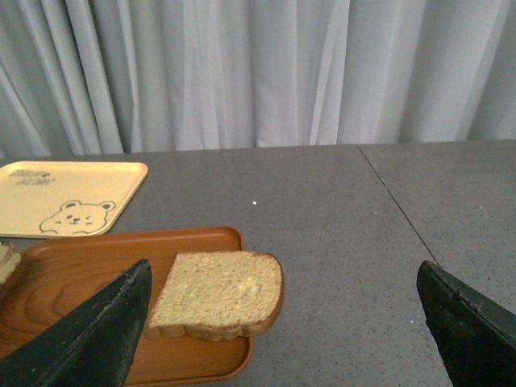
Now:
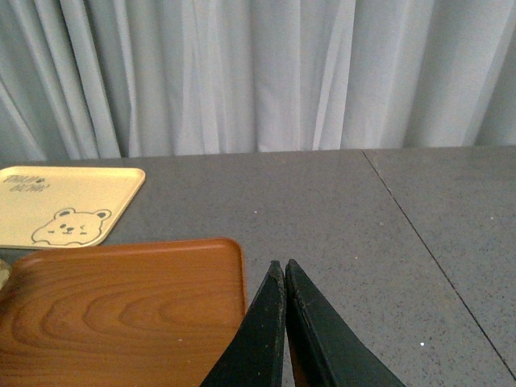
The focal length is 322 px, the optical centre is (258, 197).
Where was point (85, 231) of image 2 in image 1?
[91, 222]
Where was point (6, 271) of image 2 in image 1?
[18, 255]
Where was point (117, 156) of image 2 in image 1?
[120, 151]
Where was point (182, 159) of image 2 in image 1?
[183, 154]
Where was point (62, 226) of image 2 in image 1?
[68, 217]
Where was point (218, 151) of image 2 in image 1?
[218, 146]
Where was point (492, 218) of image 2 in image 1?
[481, 207]
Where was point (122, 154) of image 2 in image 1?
[124, 149]
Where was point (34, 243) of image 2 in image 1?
[42, 232]
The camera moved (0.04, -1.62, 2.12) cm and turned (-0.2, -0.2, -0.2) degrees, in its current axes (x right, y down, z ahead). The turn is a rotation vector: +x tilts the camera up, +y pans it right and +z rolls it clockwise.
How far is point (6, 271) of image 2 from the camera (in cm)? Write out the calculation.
Match in image 1: (18, 255)
Lens distortion: small
Corrected for the turn = (18, 255) rotated by (0.2, 0.2, 0.2) degrees = (20, 253)
Parallax in y = 253 − 271 = -18 px
Pixels from centre = 253 − 197 = 56 px
Depth = (focal length × move down − pixels from centre × move ahead) / parallax = (322 × (-1.62) − 56 × 2.12) / (-18) = (-521.64 − 118.72) / (-18) = -640.36 / (-18) = 35.6 cm
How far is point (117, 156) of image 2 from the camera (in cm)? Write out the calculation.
Match in image 1: (120, 151)
Lens distortion: small
Corrected for the turn = (120, 151) rotated by (0.2, 0.2, 0.2) degrees = (121, 149)
Parallax in y = 149 − 156 = -7 px, too small to triangulate
Depth by eye ≈ 69.9 cm
